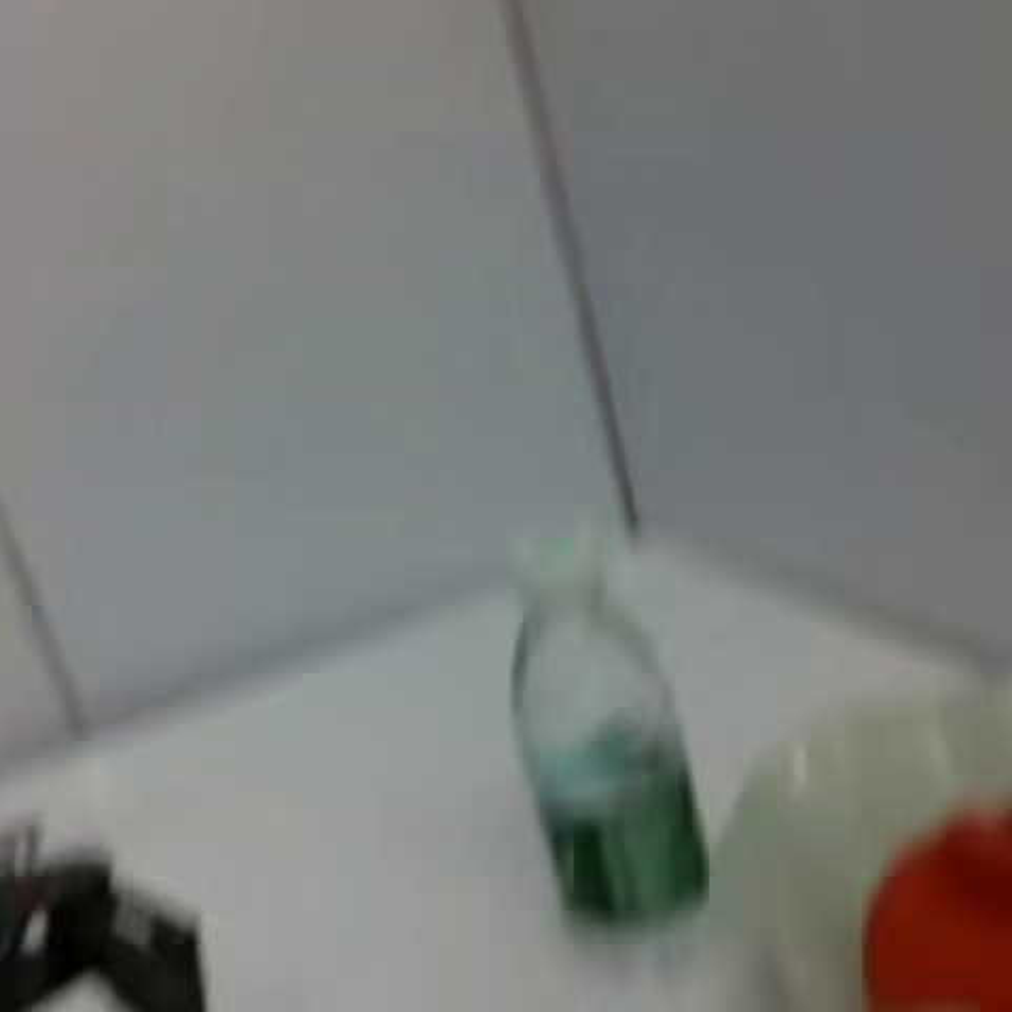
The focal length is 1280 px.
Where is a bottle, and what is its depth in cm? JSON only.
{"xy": [604, 756], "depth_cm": 44.9}
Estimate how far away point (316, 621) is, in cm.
87.2
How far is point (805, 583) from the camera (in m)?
0.763
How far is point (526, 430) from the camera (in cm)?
89.0
